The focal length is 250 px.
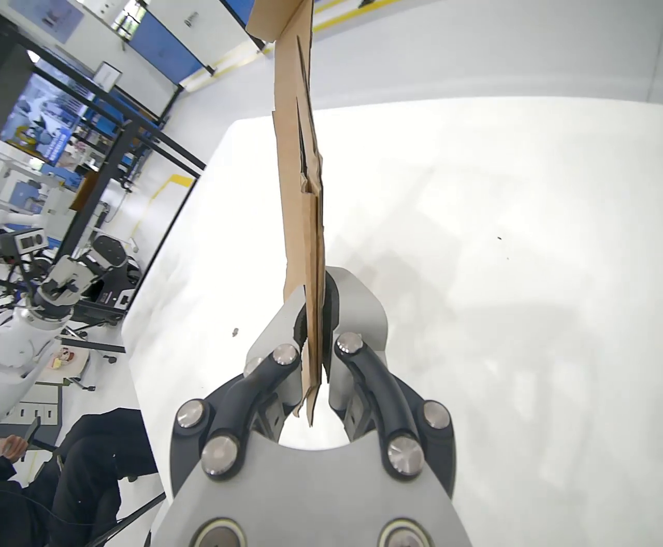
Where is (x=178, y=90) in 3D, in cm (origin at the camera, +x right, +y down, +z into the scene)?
(-226.5, -279.5, 374.4)

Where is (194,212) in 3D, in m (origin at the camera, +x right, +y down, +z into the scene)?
(-0.284, -0.124, 0.545)

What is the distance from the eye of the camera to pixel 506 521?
133 millimetres

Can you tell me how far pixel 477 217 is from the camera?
204mm

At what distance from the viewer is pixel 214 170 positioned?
0.565 meters

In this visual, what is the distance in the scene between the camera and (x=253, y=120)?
0.536 metres

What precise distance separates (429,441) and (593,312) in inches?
6.43

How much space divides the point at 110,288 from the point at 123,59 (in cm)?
345.6

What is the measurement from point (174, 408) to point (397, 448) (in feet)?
1.331

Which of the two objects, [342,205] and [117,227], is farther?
[117,227]

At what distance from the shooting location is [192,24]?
247.3 cm

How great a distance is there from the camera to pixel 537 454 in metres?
0.137

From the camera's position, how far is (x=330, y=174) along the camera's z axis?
33.1cm

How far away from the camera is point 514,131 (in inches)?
8.17

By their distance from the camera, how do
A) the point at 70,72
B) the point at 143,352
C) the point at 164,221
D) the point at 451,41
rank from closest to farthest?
1. the point at 143,352
2. the point at 70,72
3. the point at 451,41
4. the point at 164,221

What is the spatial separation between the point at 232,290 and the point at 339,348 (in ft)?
1.048

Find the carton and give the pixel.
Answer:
(299,171)

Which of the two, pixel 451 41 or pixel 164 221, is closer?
pixel 451 41
